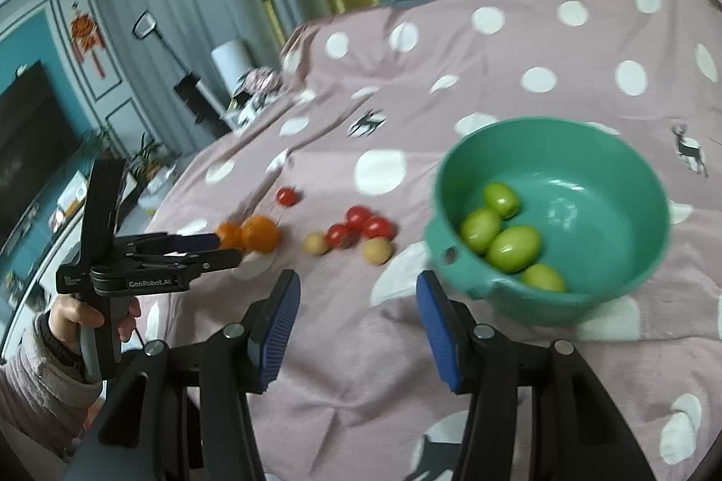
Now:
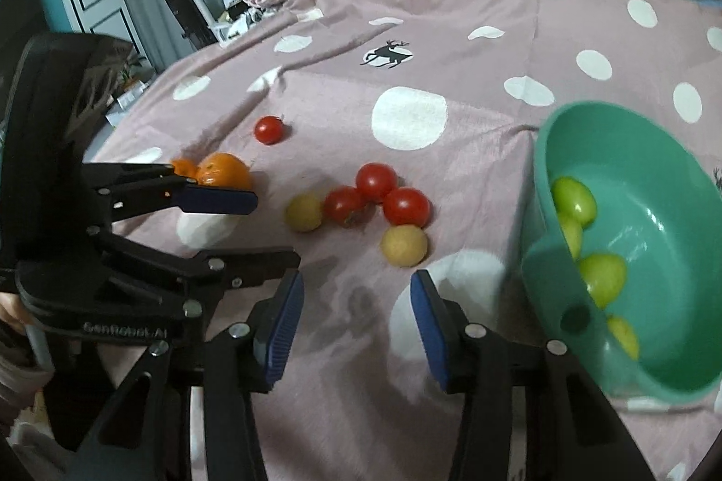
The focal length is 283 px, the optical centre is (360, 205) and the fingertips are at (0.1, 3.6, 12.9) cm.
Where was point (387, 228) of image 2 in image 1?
[365, 243]
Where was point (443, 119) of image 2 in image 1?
[403, 167]
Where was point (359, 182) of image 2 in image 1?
[347, 219]
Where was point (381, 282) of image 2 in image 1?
[364, 277]
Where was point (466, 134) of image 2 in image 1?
[419, 173]
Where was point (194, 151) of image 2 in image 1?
[236, 217]
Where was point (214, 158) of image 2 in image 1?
[252, 220]
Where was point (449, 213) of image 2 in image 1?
[407, 227]
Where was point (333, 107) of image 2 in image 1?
[328, 174]
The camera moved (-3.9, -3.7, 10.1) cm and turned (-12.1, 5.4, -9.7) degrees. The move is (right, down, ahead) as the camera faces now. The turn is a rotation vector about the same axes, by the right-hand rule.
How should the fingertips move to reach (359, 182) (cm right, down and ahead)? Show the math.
In image 1: (347, 219)
Lens distortion: small
Corrected for the turn = (347, 219) rotated by (12.1, -5.4, 9.7) degrees = (323, 154)
Shift in x = 323 - 359 = -36 px
Pixels from centre = 323 - 360 = -37 px
Depth = (focal length × move right - pixels from centre × move ahead) / shift = (283 × (-3.9) - (-37) × 10.1) / (-36) = (-1103.7 - (-373.7)) / (-36) = -730 / (-36) = 20.3 cm
Right of the camera = (x - centre x) × depth / focal length = (359 - 360) × 20.3 / 283 = -0.1 cm
Down from the camera = (y - centre y) × depth / focal length = (182 - 205) × 20.3 / 283 = -1.6 cm
From the fingertips = (right, down, depth) - fingertips = (-0.1, -1.6, 20.3) - (0.1, 3.6, 12.9) = (-0.2, -5.2, 7.4) cm
Between the fingers? no
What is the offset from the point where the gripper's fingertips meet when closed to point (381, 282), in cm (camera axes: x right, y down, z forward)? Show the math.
In image 1: (364, 277)
Lens distortion: small
Corrected for the turn = (364, 277) rotated by (12.1, -5.4, 9.7) degrees = (331, 214)
Shift in y = 214 - 282 = -68 px
Pixels from centre = 214 - 205 = 9 px
Depth = (focal length × move down - pixels from centre × move ahead) / shift = (283 × (-3.7) - 9 × 10.1) / (-68) = (-1047.1 - 90.9) / (-68) = -1138 / (-68) = 16.7 cm
Right of the camera = (x - centre x) × depth / focal length = (381 - 360) × 16.7 / 283 = 1.2 cm
Down from the camera = (y - centre y) × depth / focal length = (282 - 205) × 16.7 / 283 = 4.5 cm
From the fingertips = (right, down, depth) - fingertips = (1.2, 4.5, 16.7) - (0.1, 3.6, 12.9) = (1.1, 0.9, 3.8) cm
Between the fingers? no
